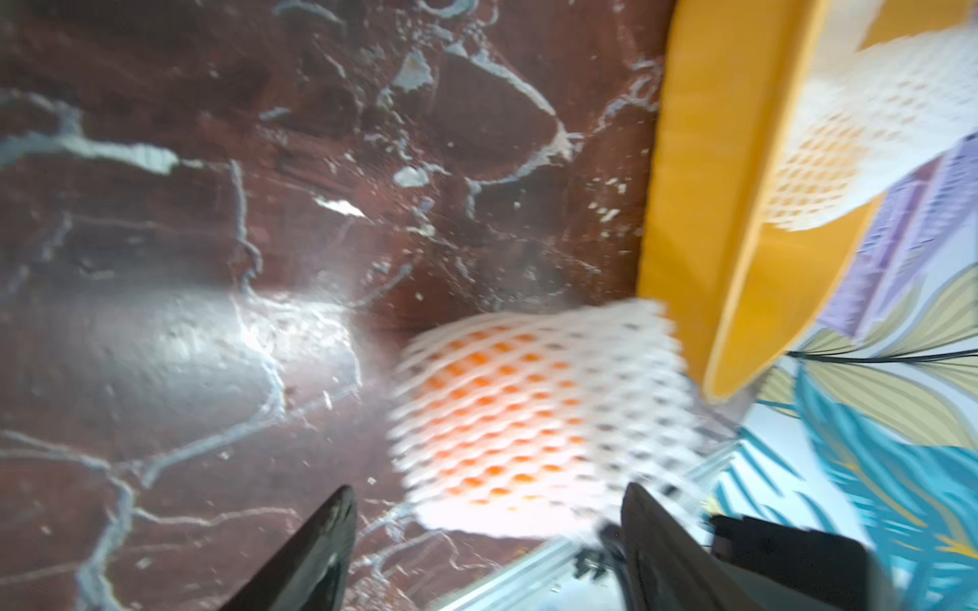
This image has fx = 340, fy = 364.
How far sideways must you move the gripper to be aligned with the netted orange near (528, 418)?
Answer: Maybe 1.3 cm right.
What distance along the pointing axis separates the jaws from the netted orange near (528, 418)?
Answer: About 2.3 cm, forward only.
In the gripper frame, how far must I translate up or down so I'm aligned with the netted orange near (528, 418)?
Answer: Approximately 0.6 cm up.
